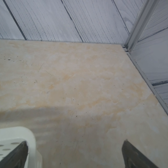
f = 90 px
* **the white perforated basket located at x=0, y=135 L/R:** Left
